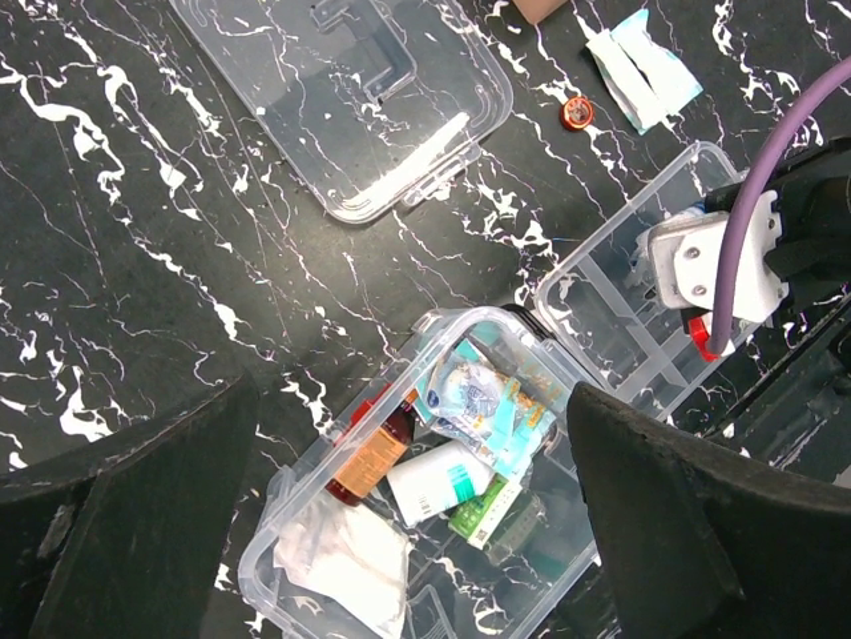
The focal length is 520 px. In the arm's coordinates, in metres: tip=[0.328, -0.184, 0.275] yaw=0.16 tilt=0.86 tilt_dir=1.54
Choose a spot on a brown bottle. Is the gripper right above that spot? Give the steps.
Brown bottle: at (374, 459)
Going straight down, the gripper lands at: (345, 335)
Gap right in the image ≈ 0.017 m
Gap up in the image ≈ -0.085 m
Image right, in the arm's axes = (cos(yaw), sin(yaw)) = (cos(0.16), sin(0.16)) = (0.987, 0.159)
Image up, in the arm's axes = (-sin(yaw), cos(yaw)) = (-0.159, 0.987)
Move = gap right * image right + gap up * image up = 0.017 * (0.987, 0.159) + (-0.085) * (-0.159, 0.987) = (0.030, -0.081) m
New position = tip + move = (0.328, -0.184) + (0.030, -0.081) = (0.358, -0.265) m
Distance to move = sqrt(0.030^2 + (-0.081)^2) = 0.086 m
Lined up (within 0.02 m)? 0.086 >= 0.02, so no
